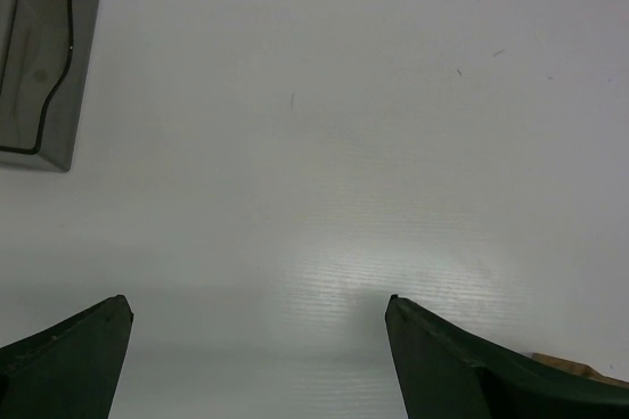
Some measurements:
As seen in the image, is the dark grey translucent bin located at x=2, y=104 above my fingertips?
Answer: yes
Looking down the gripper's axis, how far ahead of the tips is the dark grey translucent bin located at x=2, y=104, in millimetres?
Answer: 236 mm
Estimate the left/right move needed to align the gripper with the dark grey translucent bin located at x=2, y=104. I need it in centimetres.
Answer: 21.0 cm left
